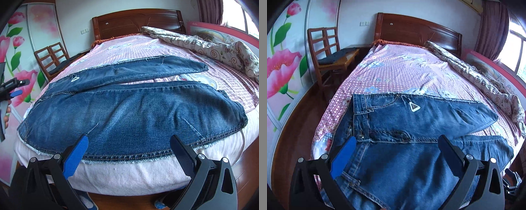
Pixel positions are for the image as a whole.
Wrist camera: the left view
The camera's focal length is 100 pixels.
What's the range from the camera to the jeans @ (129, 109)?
19.5 cm

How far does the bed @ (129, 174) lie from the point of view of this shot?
12.4 cm

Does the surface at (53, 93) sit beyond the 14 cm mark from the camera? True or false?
true

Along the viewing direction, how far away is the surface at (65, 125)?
18.8 cm

